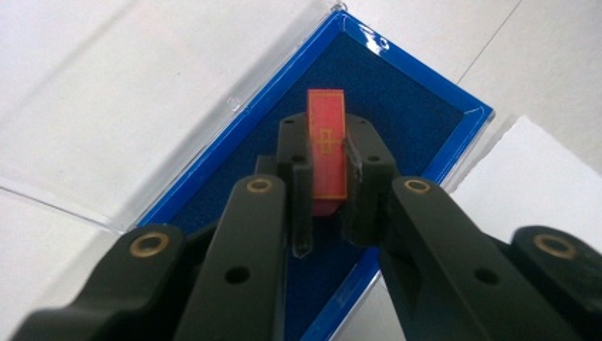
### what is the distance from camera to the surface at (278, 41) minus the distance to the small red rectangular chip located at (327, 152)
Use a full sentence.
With the small red rectangular chip located at (327, 152) set to zero depth, the surface at (278, 41) sits at 54 millimetres.

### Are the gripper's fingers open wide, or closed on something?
The gripper is closed on a small block-like object.

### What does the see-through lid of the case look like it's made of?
The lid looks like it's made of clear plastic.

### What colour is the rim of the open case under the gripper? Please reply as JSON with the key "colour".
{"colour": "blue"}

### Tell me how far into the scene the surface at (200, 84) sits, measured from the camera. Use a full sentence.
Along the camera's viewing axis, the surface at (200, 84) is 152 millimetres out.

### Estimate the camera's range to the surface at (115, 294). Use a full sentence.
Along the camera's viewing axis, the surface at (115, 294) is 51 millimetres out.

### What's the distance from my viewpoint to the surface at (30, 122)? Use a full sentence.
The z-distance from the camera to the surface at (30, 122) is 148 millimetres.

